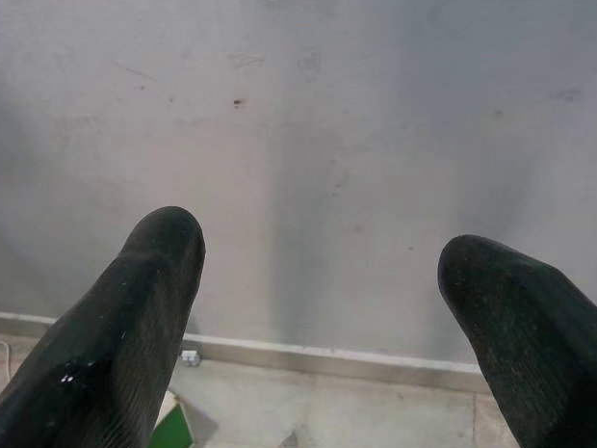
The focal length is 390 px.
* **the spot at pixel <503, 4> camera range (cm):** 42.3
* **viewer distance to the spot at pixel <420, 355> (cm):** 85.2
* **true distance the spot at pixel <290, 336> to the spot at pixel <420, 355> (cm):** 28.6
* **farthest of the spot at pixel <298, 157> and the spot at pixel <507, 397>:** spot at pixel <298, 157>
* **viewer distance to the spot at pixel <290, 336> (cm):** 87.2
